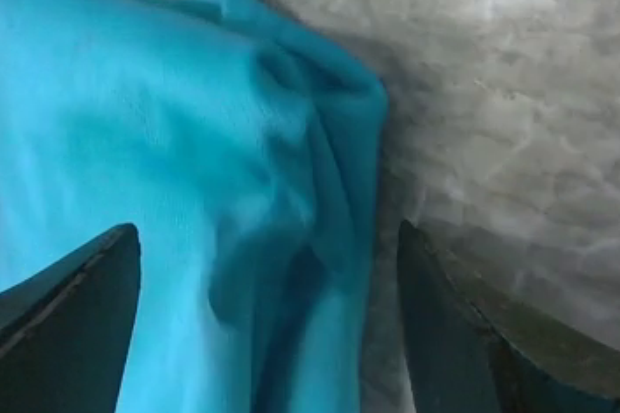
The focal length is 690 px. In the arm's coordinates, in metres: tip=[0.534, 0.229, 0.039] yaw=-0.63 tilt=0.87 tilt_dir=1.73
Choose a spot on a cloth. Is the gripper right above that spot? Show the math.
Cloth: at (64, 109)
Spot straight below the gripper: (267, 240)
Error right in the image ≈ -0.063 m
Error up in the image ≈ 0.021 m
Image right, in the arm's axes = (cos(yaw), sin(yaw)) = (cos(-0.63), sin(-0.63)) = (0.808, -0.589)
Image up, in the arm's axes = (-sin(yaw), cos(yaw)) = (0.589, 0.808)
Move = error right × image right + error up × image up = -0.063 × (0.808, -0.589) + 0.021 × (0.589, 0.808) = (-0.039, 0.054) m
Target = tip + move = (0.534, 0.229) + (-0.039, 0.054) = (0.495, 0.283) m
Distance to move = √((-0.039)² + 0.054²) = 0.067 m
Lined up (within 0.02 m)? 0.067 ≥ 0.02, so no
